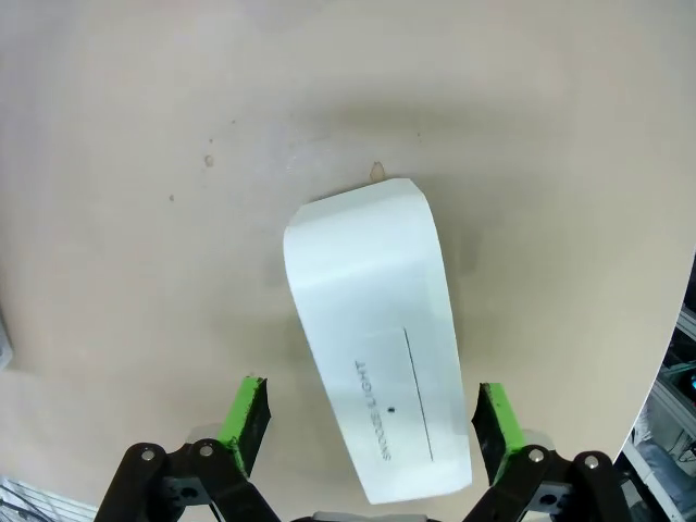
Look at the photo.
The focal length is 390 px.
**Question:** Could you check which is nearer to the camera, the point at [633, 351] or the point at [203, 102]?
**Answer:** The point at [203, 102]

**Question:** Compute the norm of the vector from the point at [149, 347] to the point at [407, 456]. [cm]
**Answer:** 15.2 cm

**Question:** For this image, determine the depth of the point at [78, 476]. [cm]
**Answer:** 25.0 cm

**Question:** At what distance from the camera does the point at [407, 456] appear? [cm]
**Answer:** 14.2 cm

